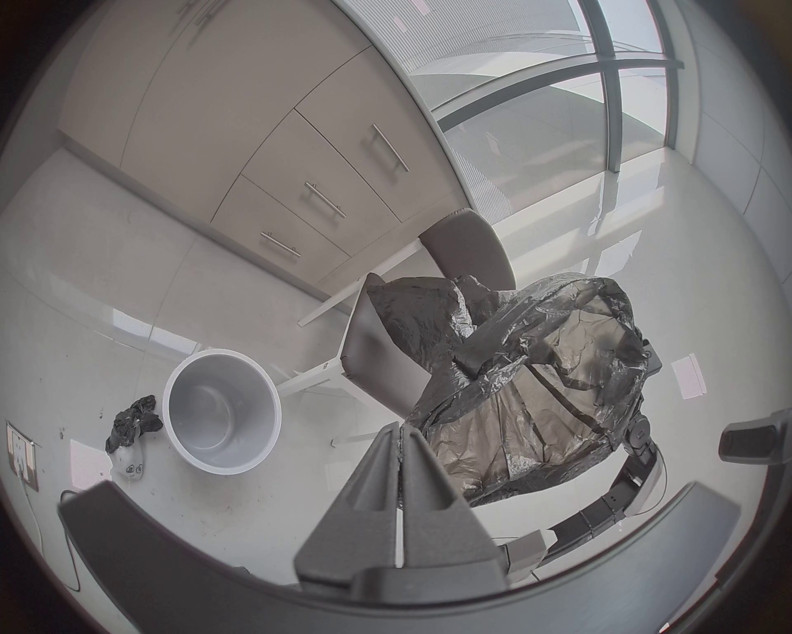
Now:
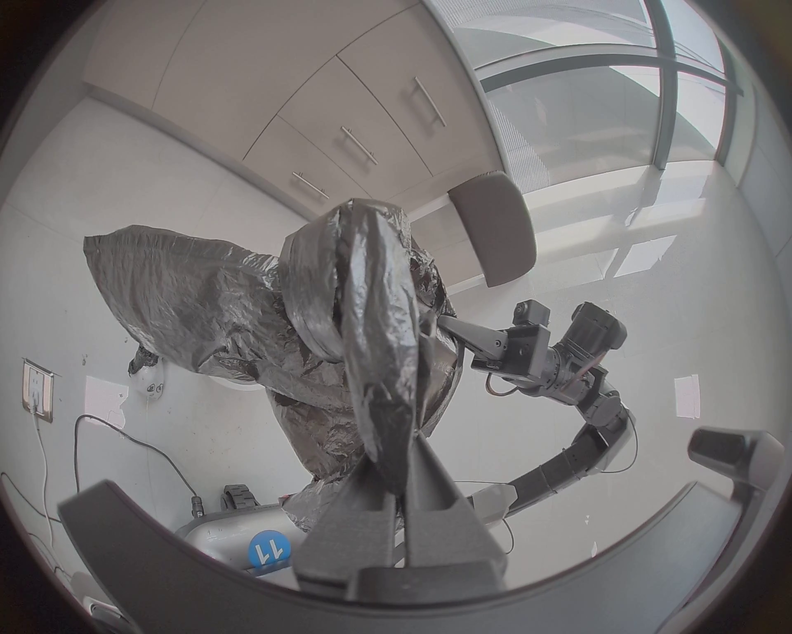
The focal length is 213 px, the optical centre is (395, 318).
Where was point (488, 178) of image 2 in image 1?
[457, 217]
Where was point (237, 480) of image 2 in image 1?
[235, 562]
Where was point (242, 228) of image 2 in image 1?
[214, 292]
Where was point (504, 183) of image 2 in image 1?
[473, 220]
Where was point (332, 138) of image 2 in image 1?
[297, 195]
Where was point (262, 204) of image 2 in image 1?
[233, 266]
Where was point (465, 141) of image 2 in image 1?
[428, 184]
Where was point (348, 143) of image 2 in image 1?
[314, 198]
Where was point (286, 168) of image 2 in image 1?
[254, 228]
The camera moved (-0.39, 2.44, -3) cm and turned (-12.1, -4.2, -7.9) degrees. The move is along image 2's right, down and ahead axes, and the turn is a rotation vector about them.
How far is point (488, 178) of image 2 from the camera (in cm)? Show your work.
Match in image 1: (457, 217)
Lens distortion: too large to triangulate
Depth by eye ≈ 48.6 cm
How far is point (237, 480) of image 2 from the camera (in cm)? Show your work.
Match in image 1: (235, 562)
Lens distortion: too large to triangulate
Depth by eye ≈ 43.0 cm
